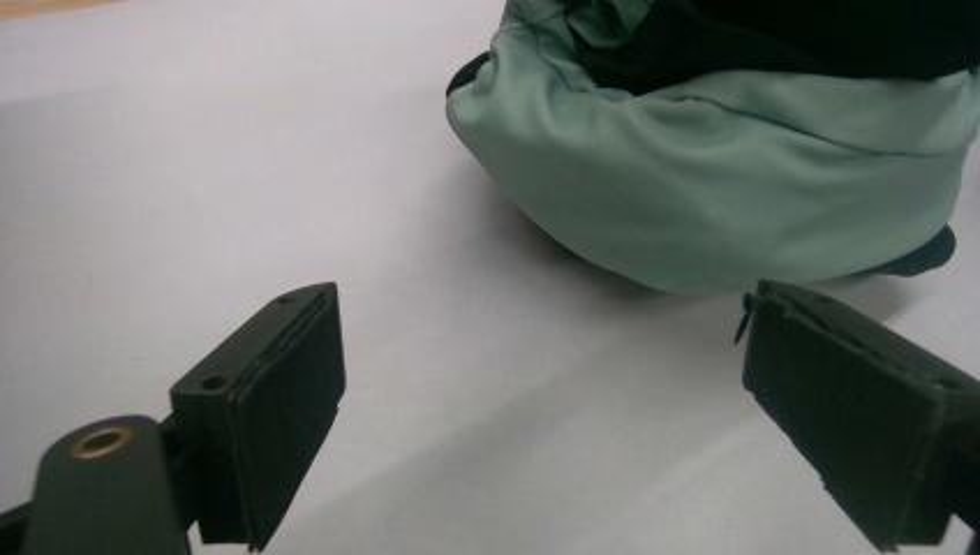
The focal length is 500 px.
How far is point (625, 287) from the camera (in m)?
0.182
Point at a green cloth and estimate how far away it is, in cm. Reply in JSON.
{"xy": [729, 179], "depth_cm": 12.4}
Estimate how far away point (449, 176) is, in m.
0.215
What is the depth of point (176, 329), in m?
0.164
